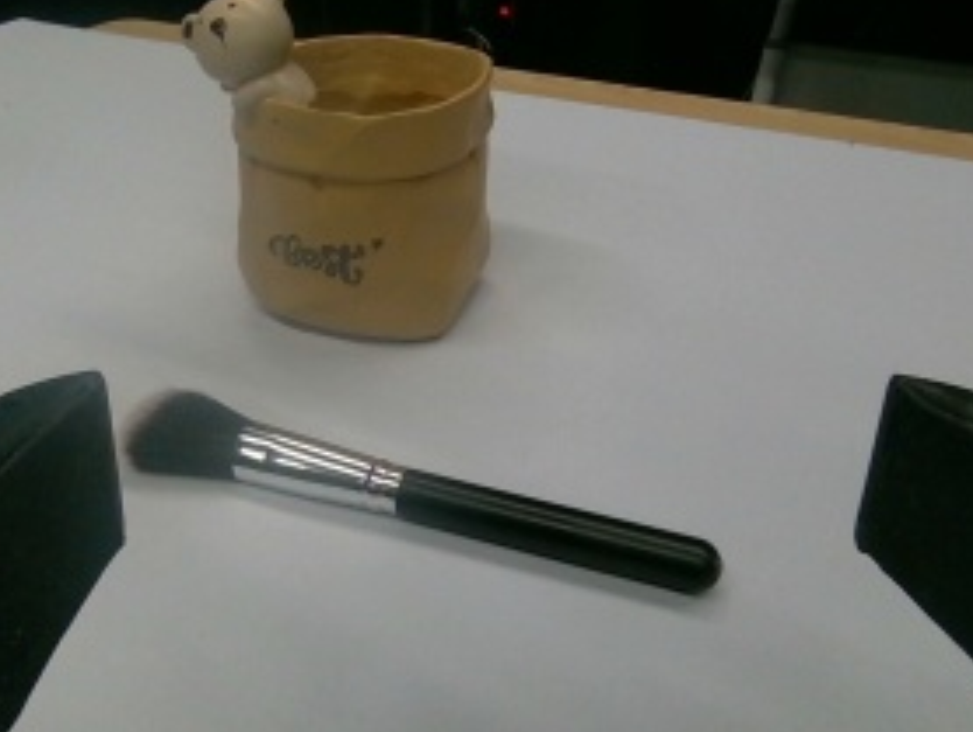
[request] If someone who confuses left with right were asked to point at the object on the left here, which would they point at, the tan cup at (362,166) or the makeup brush at (190,439)?
[reply] the tan cup
[request] If you cropped inward from the left edge of this photo, which would be cut off first, the tan cup at (362,166) or the makeup brush at (190,439)?
[reply] the makeup brush
[request] If y grows downward from the top of the photo, does the makeup brush at (190,439) have a smaller y than the small pale figurine at (236,33)?
[reply] no
